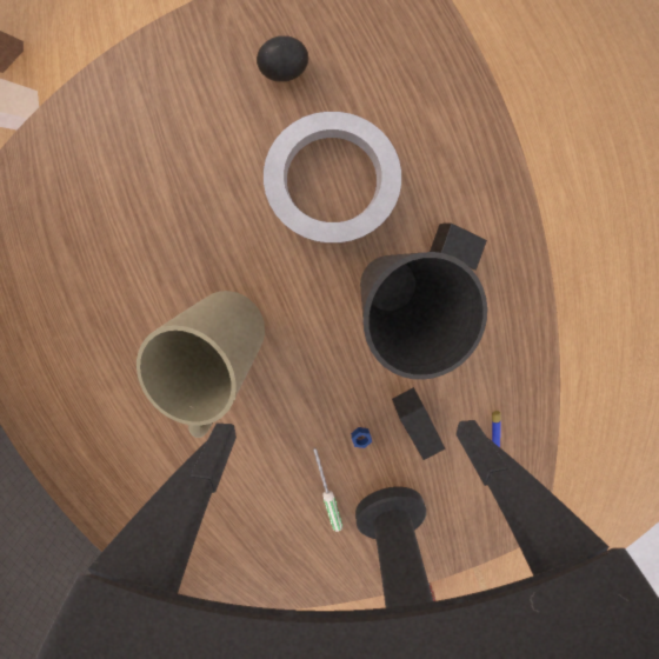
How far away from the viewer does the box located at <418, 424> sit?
About 27.9 cm

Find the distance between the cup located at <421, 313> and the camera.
About 24.9 cm

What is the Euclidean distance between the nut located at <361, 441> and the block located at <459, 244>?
About 21.7 cm

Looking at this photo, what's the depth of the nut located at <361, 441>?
About 32.3 cm

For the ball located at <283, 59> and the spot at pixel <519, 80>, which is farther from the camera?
The spot at pixel <519, 80>

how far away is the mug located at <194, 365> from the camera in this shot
About 26.0 cm

